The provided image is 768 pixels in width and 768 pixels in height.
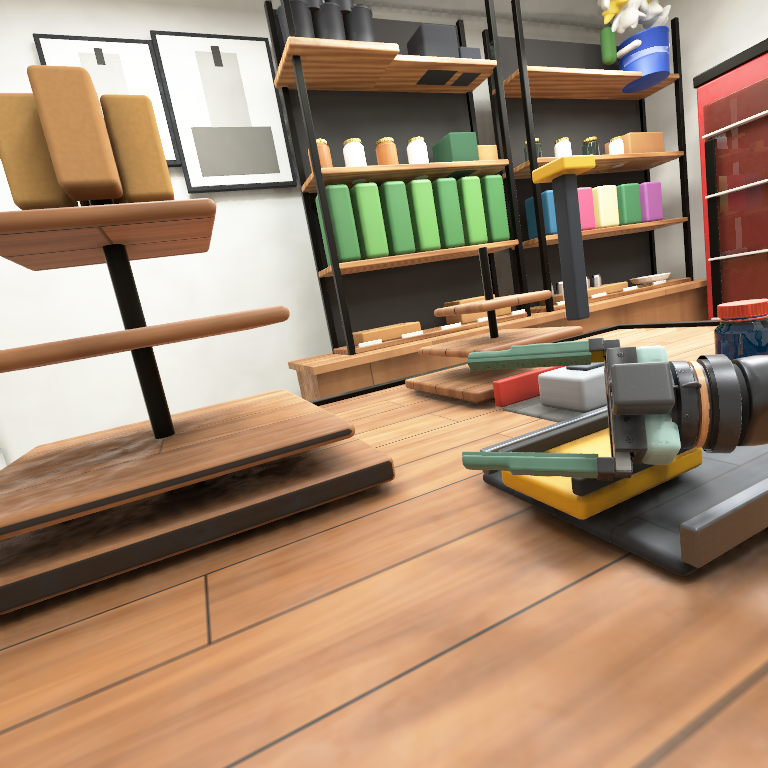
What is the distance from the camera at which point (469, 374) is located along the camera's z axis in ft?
3.461

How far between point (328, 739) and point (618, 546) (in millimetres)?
262

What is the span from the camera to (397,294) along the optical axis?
2.651 m

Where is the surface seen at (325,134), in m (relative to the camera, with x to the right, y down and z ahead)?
(-0.318, -1.357, 2.401)

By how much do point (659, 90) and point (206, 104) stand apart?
3.387 meters

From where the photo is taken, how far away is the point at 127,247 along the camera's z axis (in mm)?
618

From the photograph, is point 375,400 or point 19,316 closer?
point 375,400

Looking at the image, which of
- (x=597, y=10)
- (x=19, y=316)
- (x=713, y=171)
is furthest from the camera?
(x=597, y=10)

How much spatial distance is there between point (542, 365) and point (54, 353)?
46.3cm

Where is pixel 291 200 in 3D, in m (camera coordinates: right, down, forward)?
(-0.596, -1.183, 2.846)

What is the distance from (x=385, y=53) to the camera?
2.137m

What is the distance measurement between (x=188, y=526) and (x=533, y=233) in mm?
2897

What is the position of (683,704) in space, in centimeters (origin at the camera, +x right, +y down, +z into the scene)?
(15.4, 16.5, 22.7)

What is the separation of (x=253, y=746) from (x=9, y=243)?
1.851 feet

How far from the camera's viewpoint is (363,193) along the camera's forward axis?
222.7 centimetres

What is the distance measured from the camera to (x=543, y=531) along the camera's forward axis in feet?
1.330

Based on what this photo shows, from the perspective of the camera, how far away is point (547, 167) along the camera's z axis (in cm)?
68.7

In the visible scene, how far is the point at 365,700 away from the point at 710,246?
3631 millimetres

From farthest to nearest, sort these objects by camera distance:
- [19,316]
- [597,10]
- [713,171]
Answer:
[597,10], [713,171], [19,316]

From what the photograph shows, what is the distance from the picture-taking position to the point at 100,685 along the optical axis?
0.313 meters

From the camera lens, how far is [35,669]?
1.124ft

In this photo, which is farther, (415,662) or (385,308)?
(385,308)

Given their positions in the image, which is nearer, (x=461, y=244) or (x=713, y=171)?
(x=461, y=244)
